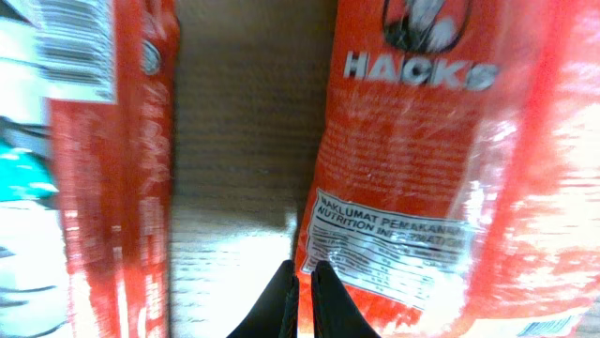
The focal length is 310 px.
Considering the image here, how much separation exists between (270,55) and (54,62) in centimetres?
5.3

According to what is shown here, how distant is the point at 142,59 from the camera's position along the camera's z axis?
78mm

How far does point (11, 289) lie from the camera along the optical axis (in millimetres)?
86

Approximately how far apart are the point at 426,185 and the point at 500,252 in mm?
31

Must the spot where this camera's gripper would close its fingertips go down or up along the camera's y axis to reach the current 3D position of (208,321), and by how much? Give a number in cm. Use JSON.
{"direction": "down", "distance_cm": 2.5}

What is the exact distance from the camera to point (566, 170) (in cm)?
8.0

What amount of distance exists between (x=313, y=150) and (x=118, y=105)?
57mm

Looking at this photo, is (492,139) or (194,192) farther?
(194,192)

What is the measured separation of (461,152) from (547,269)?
0.049 m

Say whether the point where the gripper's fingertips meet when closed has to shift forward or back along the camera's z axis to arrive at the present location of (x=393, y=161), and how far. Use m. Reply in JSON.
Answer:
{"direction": "back", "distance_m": 0.019}

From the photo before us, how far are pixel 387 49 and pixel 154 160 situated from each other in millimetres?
70

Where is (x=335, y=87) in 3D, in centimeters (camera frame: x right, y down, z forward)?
(0.9, -2.2, 8.1)

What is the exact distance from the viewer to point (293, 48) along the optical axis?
0.302 feet

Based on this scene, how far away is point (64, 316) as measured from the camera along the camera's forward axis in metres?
0.092

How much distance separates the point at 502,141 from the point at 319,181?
0.157 ft

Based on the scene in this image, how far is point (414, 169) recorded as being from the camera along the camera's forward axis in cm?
7.5

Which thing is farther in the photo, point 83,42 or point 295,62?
point 295,62

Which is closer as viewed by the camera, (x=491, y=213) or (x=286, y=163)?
(x=491, y=213)

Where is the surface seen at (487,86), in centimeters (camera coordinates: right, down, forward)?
(4.2, -1.9, 6.9)

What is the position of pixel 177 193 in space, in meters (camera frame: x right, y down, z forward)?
(-0.042, 0.008, 0.101)

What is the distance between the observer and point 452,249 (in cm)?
8.1

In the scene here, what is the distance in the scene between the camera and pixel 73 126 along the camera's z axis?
0.234 ft

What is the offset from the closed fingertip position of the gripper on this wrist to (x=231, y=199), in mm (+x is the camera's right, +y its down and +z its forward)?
(-23, -24, 8)

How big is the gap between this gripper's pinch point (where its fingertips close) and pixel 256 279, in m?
0.025

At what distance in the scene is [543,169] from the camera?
0.078m
